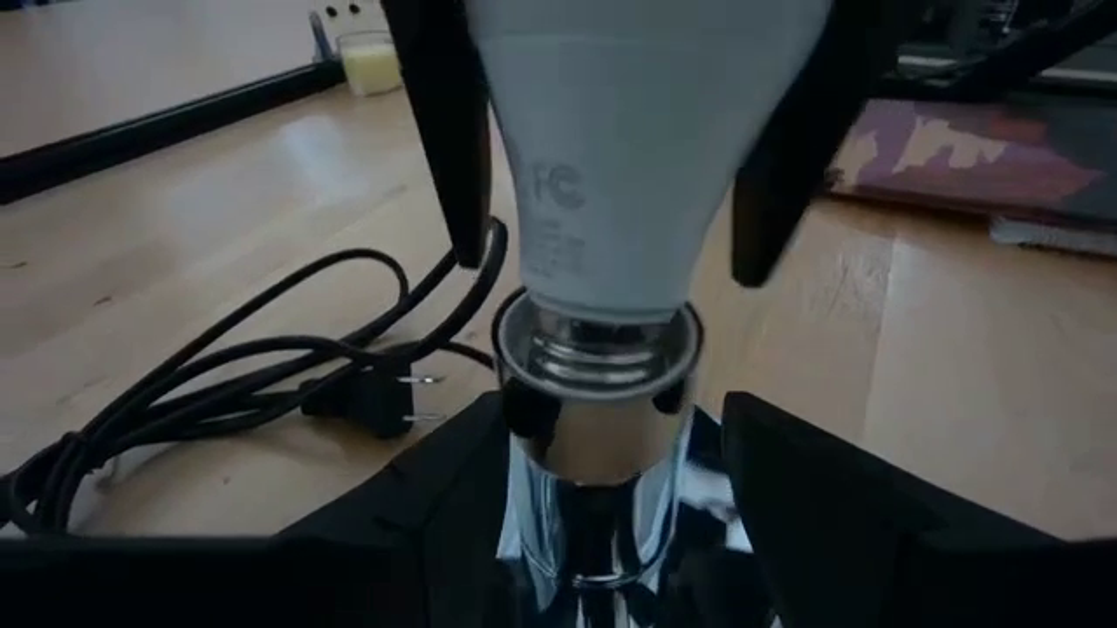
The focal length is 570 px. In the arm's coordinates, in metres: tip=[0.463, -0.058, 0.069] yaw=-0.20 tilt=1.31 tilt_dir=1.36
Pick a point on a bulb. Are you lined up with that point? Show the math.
Bulb: pixel (637, 84)
Where the gripper would land if lowered vertically: (590, 606)
Error right in the picture ≈ -0.004 m
Error up in the picture ≈ -0.013 m (measured in the arm's xy plane; from this camera angle, the point appears above the landing spot)
Picture right, in the arm's axes = (cos(yaw), sin(yaw)) = (cos(-0.20), sin(-0.20)) = (0.980, -0.199)
Picture up, in the arm's axes = (-sin(yaw), cos(yaw)) = (0.199, 0.980)
Move = error right * picture right + error up * picture up = -0.004 * (0.980, -0.199) + (-0.013) * (0.199, 0.980) = (-0.007, -0.012) m
Target = tip + move = (0.463, -0.058) + (-0.007, -0.012) = (0.456, -0.070) m
Distance to move = sqrt((-0.007)^2 + (-0.012)^2) = 0.014 m
Lined up (within 0.02 m)? 0.014 < 0.02, so yes
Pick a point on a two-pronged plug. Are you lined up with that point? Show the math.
Two-pronged plug: pixel (367, 398)
Where the gripper would land if lowered vertically: (590, 606)
Error right in the picture ≈ -0.074 m
Error up in the picture ≈ 0.064 m
Picture right, in the arm's axes = (cos(yaw), sin(yaw)) = (cos(-0.20), sin(-0.20)) = (0.980, -0.199)
Picture up, in the arm's axes = (-sin(yaw), cos(yaw)) = (0.199, 0.980)
Move = error right * picture right + error up * picture up = -0.074 * (0.980, -0.199) + 0.064 * (0.199, 0.980) = (-0.060, 0.077) m
Target = tip + move = (0.463, -0.058) + (-0.060, 0.077) = (0.403, 0.019) m
Distance to move = sqrt((-0.060)^2 + 0.077^2) = 0.098 m
Lined up (within 0.02 m)? 0.098 >= 0.02, so no
